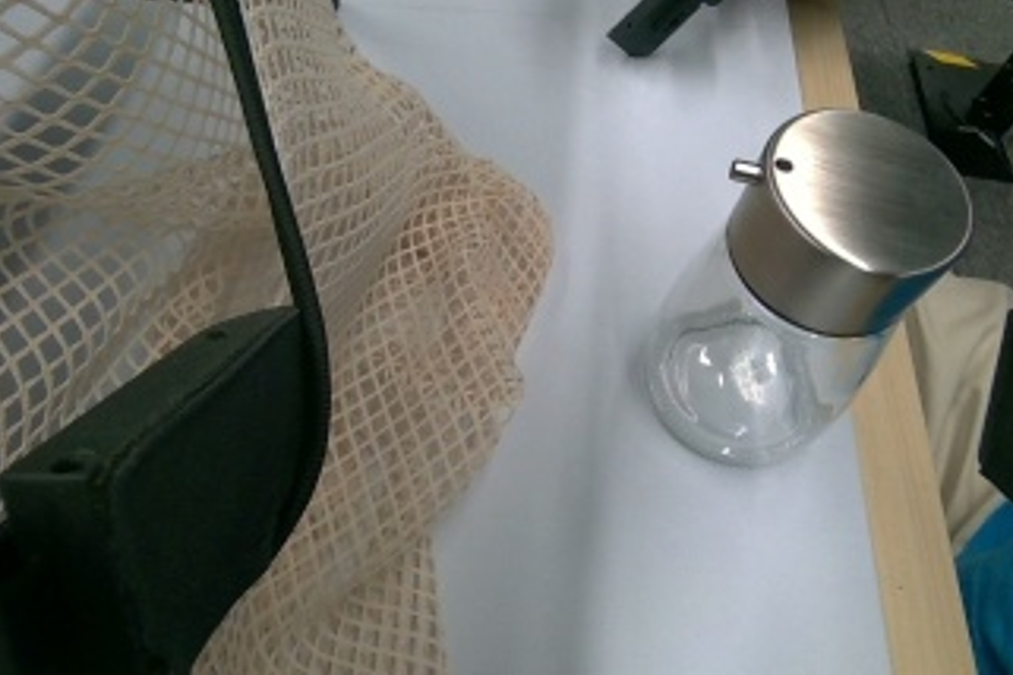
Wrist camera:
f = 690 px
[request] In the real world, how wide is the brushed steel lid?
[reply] 5.5 cm.
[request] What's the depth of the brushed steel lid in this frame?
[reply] 15.0 cm.
